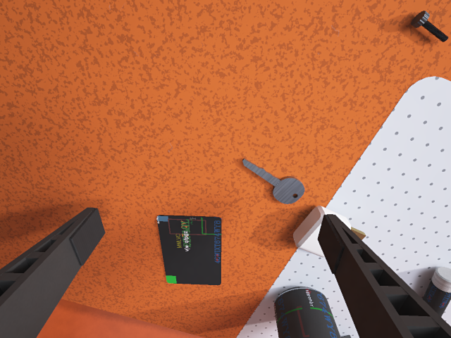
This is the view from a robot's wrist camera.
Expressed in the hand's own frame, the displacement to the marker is 194 mm right, 111 mm down and 46 mm forward.
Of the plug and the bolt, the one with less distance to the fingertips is the plug.
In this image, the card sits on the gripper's left.
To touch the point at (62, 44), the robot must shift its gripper 89 mm left, 79 mm up and 61 mm forward.
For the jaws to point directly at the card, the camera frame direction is down.
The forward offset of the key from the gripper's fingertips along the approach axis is 57 mm.
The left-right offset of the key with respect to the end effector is 46 mm right.
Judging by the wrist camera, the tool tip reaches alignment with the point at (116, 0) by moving up.
